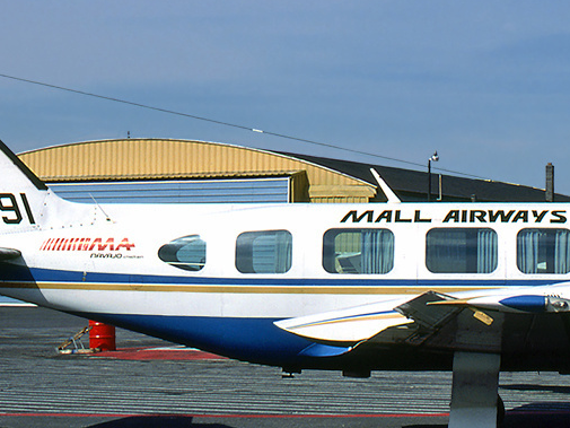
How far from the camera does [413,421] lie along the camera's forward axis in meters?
16.0

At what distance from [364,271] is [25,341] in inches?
919

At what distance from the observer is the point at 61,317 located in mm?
54015

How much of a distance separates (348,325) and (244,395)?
26.3ft

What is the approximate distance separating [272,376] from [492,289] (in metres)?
11.0

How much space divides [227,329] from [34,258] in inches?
120

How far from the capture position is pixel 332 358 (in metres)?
13.1

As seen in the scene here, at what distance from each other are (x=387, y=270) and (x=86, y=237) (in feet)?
14.5

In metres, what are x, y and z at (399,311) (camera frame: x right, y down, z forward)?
(1.32, 1.13, 11.43)

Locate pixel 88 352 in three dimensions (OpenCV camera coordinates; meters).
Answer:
(-5.69, 4.05, 29.31)

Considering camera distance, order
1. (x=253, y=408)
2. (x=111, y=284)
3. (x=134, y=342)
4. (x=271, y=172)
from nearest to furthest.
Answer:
1. (x=111, y=284)
2. (x=253, y=408)
3. (x=134, y=342)
4. (x=271, y=172)

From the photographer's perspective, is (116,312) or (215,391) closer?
(116,312)

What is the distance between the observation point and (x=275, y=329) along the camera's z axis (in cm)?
1340

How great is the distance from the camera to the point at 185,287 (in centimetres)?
1389

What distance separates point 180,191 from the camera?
53.4 m

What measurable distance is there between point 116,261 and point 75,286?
0.70 m

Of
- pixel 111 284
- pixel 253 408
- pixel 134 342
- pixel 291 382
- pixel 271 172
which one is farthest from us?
pixel 271 172

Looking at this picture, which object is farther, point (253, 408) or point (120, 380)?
point (120, 380)

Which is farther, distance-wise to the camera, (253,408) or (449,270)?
(253,408)

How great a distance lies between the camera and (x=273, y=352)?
44.3 ft

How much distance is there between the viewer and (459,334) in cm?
1137

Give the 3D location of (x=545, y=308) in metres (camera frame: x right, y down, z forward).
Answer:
(2.71, 0.98, 10.09)

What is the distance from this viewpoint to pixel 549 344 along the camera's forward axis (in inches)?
457
